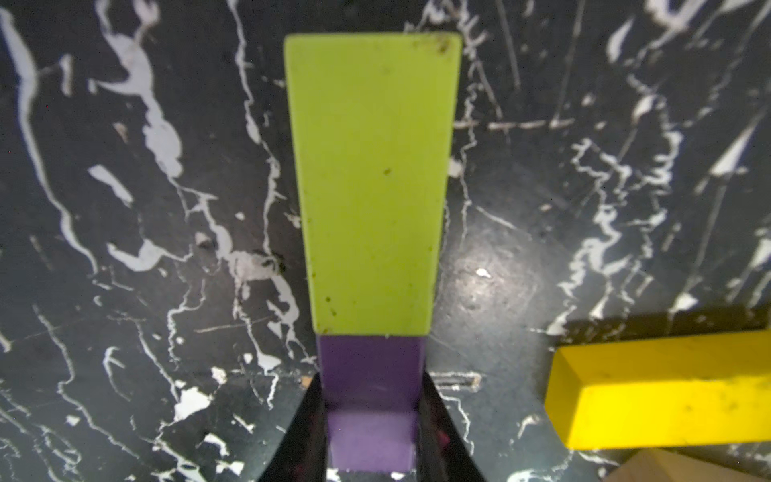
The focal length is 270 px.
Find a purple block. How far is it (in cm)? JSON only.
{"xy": [370, 367], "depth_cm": 7.4}
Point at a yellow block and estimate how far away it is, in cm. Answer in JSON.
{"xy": [670, 392], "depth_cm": 7.6}
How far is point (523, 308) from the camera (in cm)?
8.3
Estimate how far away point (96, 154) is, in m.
0.068
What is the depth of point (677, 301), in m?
0.080
